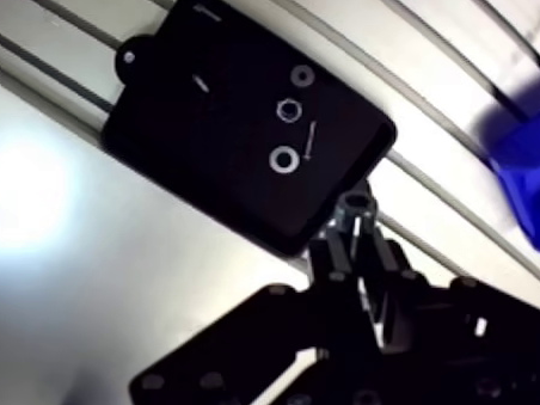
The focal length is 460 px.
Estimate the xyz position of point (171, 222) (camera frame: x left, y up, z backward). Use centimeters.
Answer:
(8.6, -1.8, -39.6)

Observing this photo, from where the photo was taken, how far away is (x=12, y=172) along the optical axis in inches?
14.79

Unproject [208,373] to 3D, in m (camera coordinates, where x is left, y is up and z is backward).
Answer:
(0.014, -0.039, -0.098)

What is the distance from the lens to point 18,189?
0.383m

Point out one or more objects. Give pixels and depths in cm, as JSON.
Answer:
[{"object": "small screw", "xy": [200, 83], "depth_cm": 34.2}, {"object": "black tray", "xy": [186, 132], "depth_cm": 36.3}, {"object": "washer", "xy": [281, 157], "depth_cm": 37.2}]

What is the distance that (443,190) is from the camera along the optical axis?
0.394 m

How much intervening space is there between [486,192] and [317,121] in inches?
6.81

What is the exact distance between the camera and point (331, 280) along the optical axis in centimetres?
13.7

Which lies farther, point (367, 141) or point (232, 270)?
point (232, 270)

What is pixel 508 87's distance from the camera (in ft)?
1.129

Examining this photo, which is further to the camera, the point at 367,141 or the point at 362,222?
the point at 367,141

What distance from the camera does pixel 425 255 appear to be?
0.419 m

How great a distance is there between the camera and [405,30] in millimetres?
329

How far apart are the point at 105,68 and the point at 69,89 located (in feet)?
0.130

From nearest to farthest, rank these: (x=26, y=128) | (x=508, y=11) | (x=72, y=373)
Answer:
(x=508, y=11)
(x=26, y=128)
(x=72, y=373)

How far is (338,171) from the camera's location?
0.378 m

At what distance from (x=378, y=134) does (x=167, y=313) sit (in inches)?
10.35

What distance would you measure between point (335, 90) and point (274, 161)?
0.076 meters
